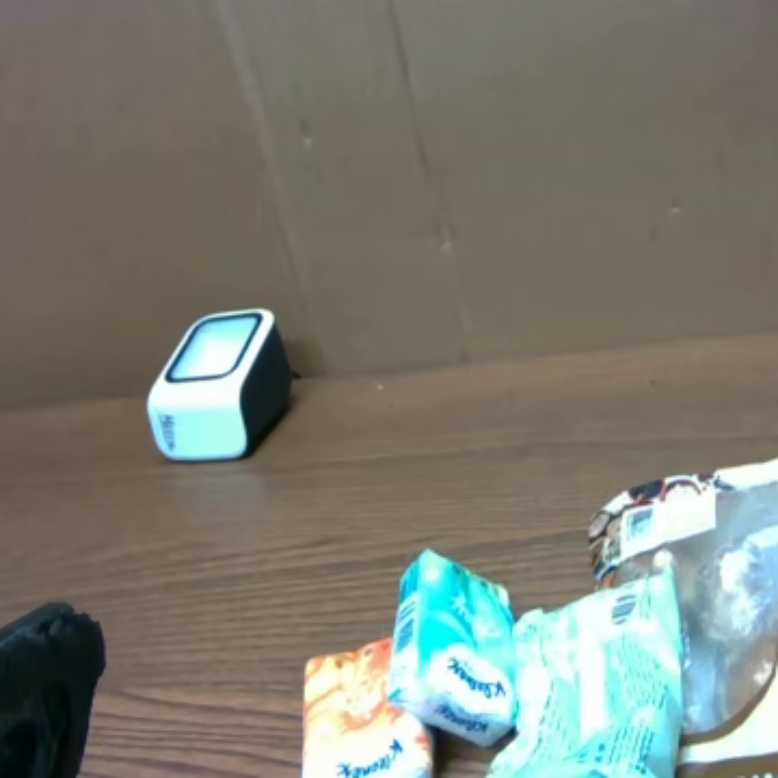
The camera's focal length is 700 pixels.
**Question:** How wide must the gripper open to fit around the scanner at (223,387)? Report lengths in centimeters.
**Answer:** 12.0 centimeters.

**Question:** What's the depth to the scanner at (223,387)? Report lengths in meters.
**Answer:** 0.563 meters.

